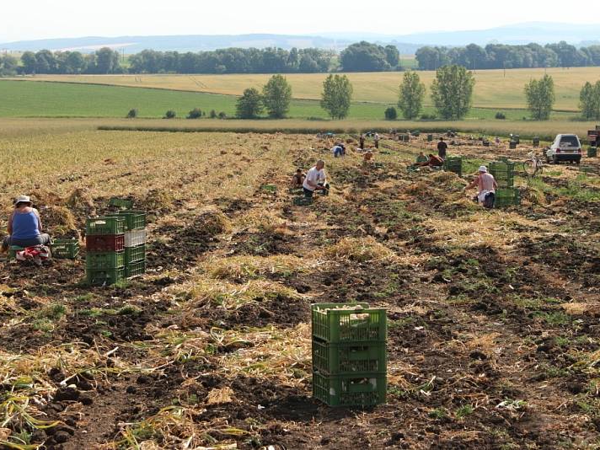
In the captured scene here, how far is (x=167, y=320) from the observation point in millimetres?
12819

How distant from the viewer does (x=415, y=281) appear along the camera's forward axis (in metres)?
16.1

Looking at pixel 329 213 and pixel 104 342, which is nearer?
pixel 104 342

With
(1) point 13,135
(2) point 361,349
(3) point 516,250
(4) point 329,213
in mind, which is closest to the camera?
(2) point 361,349

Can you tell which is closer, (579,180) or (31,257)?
(31,257)

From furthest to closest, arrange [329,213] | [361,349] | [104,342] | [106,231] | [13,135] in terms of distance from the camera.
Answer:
[13,135] → [329,213] → [106,231] → [104,342] → [361,349]

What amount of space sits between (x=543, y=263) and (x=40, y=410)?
11177mm

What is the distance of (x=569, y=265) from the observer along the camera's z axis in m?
17.2

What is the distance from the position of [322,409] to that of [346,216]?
16485 mm

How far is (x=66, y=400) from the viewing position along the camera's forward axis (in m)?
9.30

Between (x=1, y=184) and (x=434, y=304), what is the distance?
22.4 metres

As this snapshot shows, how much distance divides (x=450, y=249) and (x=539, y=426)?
10768 mm

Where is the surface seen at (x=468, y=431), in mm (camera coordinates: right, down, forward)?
(1473, 1805, 8487)

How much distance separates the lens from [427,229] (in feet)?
72.6

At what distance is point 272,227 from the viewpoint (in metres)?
22.4

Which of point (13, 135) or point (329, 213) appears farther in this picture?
point (13, 135)

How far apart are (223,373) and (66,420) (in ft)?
6.63

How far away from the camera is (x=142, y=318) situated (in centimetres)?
1284

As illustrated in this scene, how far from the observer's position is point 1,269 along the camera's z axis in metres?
16.8

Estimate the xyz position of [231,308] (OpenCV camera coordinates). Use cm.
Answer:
(-95, 115, 1343)

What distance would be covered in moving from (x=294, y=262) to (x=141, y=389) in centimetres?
812

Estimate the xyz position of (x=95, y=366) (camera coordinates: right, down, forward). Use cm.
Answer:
(-220, 153, 1044)

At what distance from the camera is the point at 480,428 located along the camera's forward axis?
28.2ft
